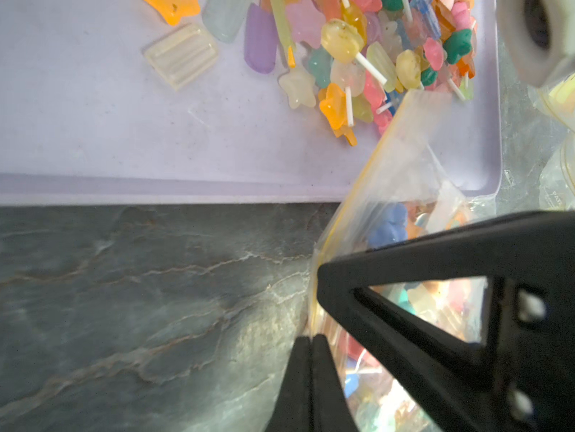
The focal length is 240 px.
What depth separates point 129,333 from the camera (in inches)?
3.71

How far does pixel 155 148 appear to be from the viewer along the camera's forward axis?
96 millimetres

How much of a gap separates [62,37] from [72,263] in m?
0.069

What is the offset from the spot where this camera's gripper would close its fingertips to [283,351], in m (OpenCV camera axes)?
(-0.009, 0.016, 0.029)

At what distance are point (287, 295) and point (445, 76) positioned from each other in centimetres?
20.3

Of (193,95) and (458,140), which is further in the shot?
(458,140)

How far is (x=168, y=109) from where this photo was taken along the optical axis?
0.322ft

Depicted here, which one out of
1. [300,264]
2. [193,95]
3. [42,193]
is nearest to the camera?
[42,193]

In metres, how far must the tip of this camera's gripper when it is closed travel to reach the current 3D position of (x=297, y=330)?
0.034

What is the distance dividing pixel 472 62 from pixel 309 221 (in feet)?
0.730

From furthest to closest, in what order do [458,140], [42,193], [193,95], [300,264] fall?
[458,140], [300,264], [193,95], [42,193]

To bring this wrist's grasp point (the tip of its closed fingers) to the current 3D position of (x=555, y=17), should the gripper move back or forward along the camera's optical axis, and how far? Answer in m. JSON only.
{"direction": "back", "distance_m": 0.036}

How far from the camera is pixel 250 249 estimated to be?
117 millimetres

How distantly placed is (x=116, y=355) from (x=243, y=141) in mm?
92

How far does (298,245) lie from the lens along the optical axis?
5.11 inches

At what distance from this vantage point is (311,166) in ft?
0.430

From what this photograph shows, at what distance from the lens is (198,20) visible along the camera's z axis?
10.3cm

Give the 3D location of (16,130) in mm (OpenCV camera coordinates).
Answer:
(-81, -24, 79)

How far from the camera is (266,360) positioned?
12.1 centimetres

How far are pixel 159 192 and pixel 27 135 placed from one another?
38mm

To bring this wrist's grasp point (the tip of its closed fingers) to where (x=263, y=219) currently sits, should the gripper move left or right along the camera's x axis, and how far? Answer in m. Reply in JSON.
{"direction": "left", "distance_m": 0.018}

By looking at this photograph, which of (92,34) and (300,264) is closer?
(92,34)

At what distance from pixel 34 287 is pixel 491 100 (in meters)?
0.357

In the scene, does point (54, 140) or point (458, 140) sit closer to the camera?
point (54, 140)

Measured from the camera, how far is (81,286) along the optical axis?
0.288ft

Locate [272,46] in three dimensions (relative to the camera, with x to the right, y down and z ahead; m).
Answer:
(-0.007, -0.076, 0.117)

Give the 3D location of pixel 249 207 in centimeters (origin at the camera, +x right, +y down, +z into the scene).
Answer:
(-1.8, -0.4, 11.6)
